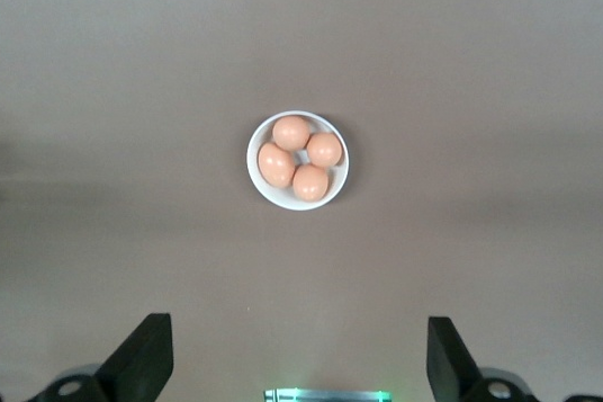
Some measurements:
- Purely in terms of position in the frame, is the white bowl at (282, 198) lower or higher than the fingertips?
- In the frame, the white bowl at (282, 198) appears higher than the fingertips.
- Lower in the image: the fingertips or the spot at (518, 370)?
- The spot at (518, 370) is lower in the image.
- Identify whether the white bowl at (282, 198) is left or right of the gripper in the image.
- From what I can see, left.
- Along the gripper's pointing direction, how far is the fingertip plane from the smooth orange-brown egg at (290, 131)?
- Something like 33.7 cm.
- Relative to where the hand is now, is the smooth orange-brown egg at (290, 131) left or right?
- Left, judging by the image.
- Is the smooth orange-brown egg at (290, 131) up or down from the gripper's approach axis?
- Move the gripper up.
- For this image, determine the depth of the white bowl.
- Approximately 53.0 cm.
